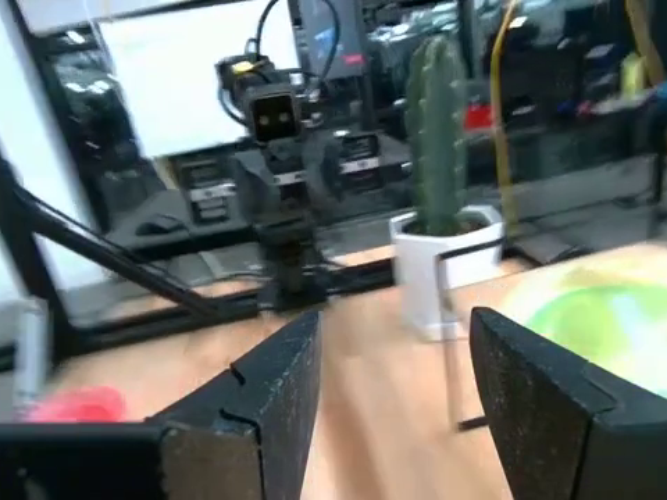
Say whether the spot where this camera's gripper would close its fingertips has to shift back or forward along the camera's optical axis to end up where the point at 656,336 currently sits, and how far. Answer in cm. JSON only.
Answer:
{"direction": "forward", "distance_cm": 15.9}

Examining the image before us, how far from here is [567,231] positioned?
2.860m

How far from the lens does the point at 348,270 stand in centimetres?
78.5

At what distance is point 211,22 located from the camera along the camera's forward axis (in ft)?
9.492

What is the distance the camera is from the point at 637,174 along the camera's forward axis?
357.8 centimetres

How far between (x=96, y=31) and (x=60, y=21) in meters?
0.252

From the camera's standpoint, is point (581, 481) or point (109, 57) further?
point (109, 57)

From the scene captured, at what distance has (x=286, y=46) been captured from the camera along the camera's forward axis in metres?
2.927

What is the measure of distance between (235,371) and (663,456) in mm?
58

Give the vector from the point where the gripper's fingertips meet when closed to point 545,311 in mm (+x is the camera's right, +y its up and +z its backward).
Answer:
(135, -25, -205)

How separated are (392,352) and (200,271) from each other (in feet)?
1.700

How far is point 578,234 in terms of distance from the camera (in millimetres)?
2786

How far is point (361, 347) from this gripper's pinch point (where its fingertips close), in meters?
0.485

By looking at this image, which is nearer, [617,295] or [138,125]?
[617,295]

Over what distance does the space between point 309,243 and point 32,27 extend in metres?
3.381

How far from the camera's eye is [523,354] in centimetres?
7.8

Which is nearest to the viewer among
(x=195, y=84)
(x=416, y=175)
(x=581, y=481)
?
(x=581, y=481)

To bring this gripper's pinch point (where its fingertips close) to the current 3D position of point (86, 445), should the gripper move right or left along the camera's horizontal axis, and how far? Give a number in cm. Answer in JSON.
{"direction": "left", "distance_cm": 3.5}

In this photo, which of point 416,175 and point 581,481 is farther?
point 416,175

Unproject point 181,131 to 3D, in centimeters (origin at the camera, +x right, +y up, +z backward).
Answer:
(-102.0, 80.1, -308.6)

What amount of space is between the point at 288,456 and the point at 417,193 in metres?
0.488

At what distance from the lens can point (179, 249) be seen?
3.350 ft

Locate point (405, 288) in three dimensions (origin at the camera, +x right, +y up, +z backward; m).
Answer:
(0.092, -0.049, -0.572)

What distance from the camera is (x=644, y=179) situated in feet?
11.251

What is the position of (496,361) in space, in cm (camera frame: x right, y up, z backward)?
(3.2, -2.2, -8.7)

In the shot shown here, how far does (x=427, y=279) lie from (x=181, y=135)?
2917mm

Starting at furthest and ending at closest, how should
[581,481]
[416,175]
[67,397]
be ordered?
[67,397] > [416,175] > [581,481]
